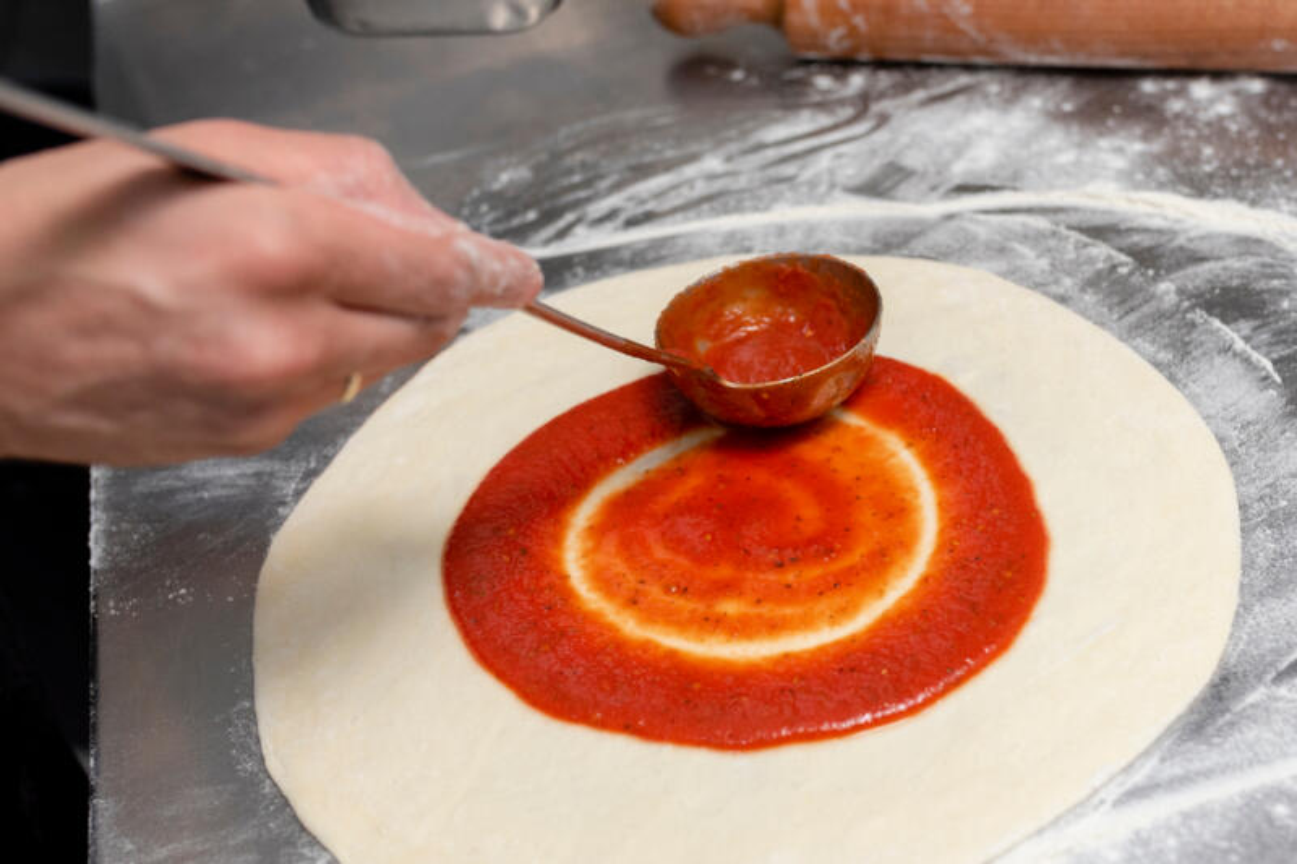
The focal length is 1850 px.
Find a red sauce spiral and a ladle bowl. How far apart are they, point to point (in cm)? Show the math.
Red sauce spiral: pixel (746, 563), depth: about 54.9 cm
Ladle bowl: pixel (757, 307), depth: about 61.7 cm
Gap in the image plane: about 8.1 cm
Depth gap = 61.7 - 54.9 = 6.8 cm
Straight-line distance = sqrt(gap in the image plane^2 + depth gap^2) = sqrt(8.1^2 + 6.8^2) = 10.6 cm
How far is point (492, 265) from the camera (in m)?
0.48
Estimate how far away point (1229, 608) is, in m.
0.52
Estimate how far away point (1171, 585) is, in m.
0.52
